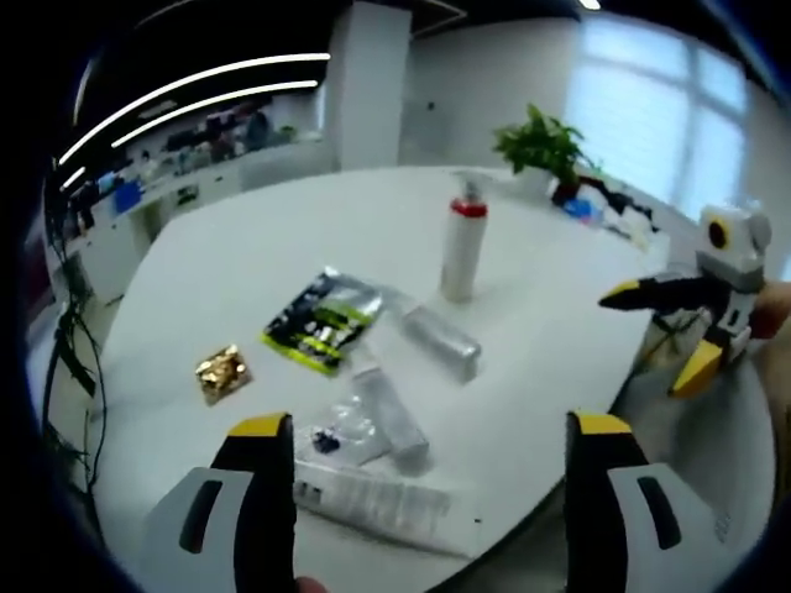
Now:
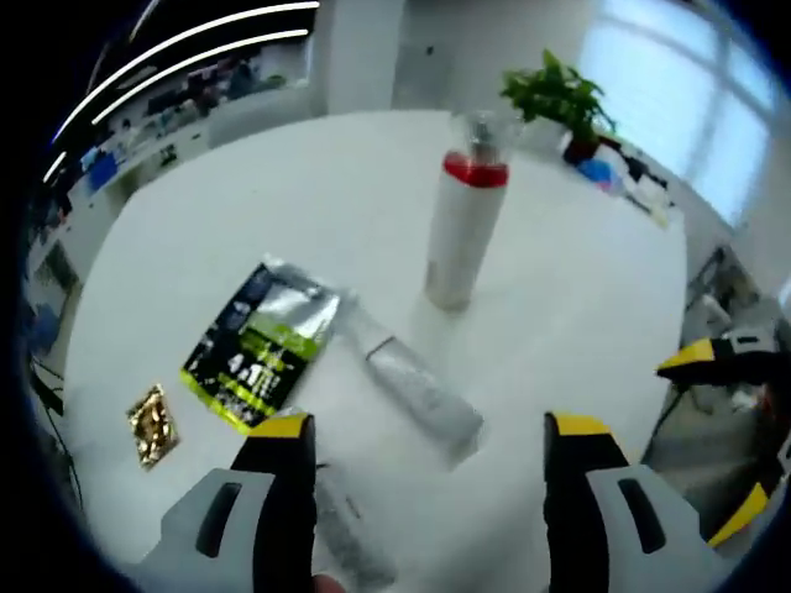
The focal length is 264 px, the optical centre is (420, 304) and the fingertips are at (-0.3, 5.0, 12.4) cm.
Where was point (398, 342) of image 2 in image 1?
[426, 310]
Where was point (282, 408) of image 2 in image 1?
[345, 353]
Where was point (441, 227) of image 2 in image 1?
[451, 244]
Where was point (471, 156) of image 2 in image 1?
[466, 201]
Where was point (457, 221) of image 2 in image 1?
[460, 239]
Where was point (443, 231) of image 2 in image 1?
[452, 246]
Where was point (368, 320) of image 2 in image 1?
[407, 298]
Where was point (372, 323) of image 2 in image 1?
[409, 298]
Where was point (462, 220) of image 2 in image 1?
[463, 238]
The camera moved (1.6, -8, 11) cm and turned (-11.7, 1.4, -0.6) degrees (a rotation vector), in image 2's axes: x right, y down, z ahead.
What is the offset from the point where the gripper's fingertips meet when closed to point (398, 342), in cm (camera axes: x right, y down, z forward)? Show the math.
In image 1: (426, 310)
Lens distortion: small
With the camera's turn undone = (426, 310) rotated by (11.7, -1.4, 0.6) degrees = (420, 256)
Shift in y = 256 - 342 = -86 px
Pixels from centre = 256 - 304 = -48 px
Depth = (focal length * move down - pixels from centre * move ahead) / shift = (264 * (-8) - (-48) * 11) / (-86) = (-2112 - (-528)) / (-86) = -1584 / (-86) = 18.4 cm
Right of the camera = (x - centre x) * depth / focal length = (398 - 420) * 18.4 / 264 = -1.5 cm
Down from the camera = (y - centre y) * depth / focal length = (342 - 304) * 18.4 / 264 = 2.6 cm
From the fingertips = (right, down, depth) - fingertips = (-1.5, 2.6, 18.4) - (-0.3, 5.0, 12.4) = (-1.2, -2.4, 6.0) cm
Would the fingertips close on that exact spot? no
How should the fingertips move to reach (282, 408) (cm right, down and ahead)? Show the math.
In image 1: (345, 353)
Lens distortion: too large to triangulate
Depth ~ 16.2 cm
Right of the camera ~ -10.1 cm
Down from the camera ~ 7.6 cm
From the fingertips = (right, down, depth) - fingertips = (-10.1, 7.6, 16.2) - (-0.3, 5.0, 12.4) = (-9.8, 2.6, 3.8) cm
Would the fingertips close on that exact spot? no
